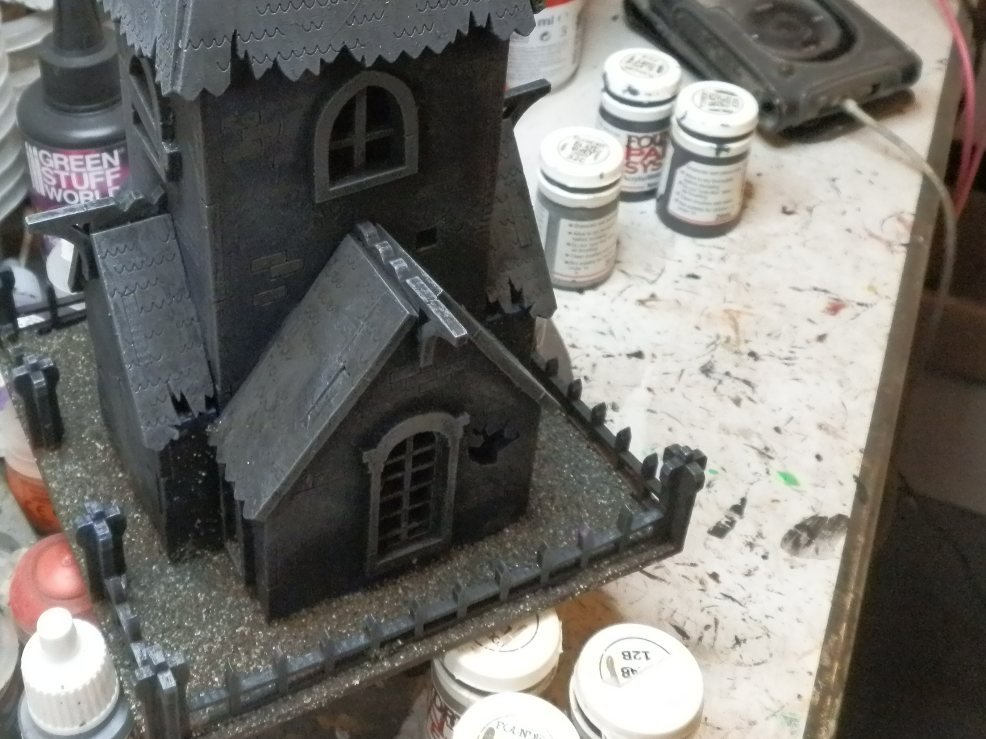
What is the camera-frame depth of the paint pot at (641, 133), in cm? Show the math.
Edge pixels: (653, 48), (623, 201)
Real size parallel to the image plane ~ 5.7 cm
Size in pixels = sqrt((653 - 623)**2 + (201 - 48)**2) = 156 px
Focal length ~ 1260 px
Distance = focal length * real size / size in pixels = 1260 * 5.7 / 156 = 46.0 cm
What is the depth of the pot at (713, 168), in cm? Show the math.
Edge pixels: (720, 82), (693, 237)
Real size parallel to the image plane ~ 5.6 cm
Size in pixels = sqrt((720 - 693)**2 + (237 - 82)**2) = 157 px
Distance = focal length * real size / size in pixels = 1260 * 5.6 / 157 = 44.9 cm
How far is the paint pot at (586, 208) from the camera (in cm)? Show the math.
Edge pixels: (584, 126), (573, 289)
Real size parallel to the image plane ~ 5.8 cm
Size in pixels = sqrt((584 - 573)**2 + (289 - 126)**2) = 163 px
Distance = focal length * real size / size in pixels = 1260 * 5.8 / 163 = 44.8 cm
